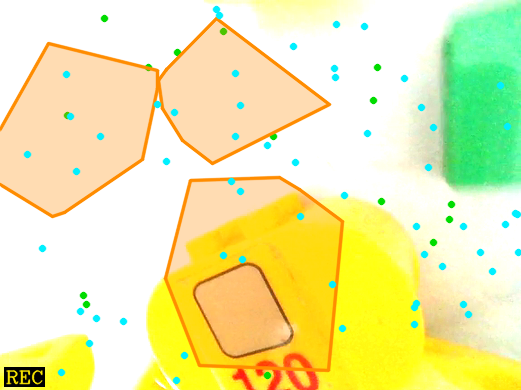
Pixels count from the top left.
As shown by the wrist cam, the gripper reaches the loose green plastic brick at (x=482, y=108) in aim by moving up.
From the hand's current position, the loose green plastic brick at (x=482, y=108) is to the right.
